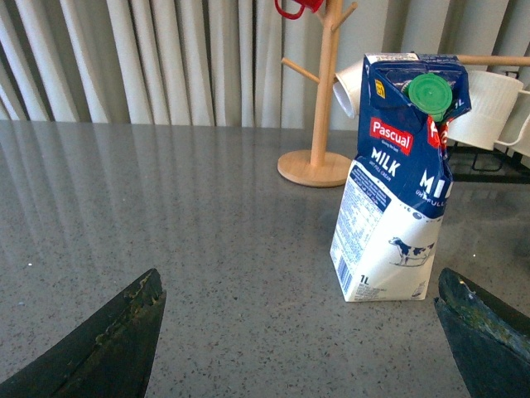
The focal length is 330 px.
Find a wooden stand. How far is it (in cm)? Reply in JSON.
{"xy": [315, 167], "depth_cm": 52.9}
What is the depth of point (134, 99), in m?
0.72
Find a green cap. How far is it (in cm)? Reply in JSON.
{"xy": [429, 93], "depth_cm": 22.1}
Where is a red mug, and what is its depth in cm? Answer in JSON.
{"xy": [287, 16], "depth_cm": 44.0}
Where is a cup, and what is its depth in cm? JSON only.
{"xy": [493, 91], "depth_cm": 44.6}
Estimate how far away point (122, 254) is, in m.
0.34
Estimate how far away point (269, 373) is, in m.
0.23
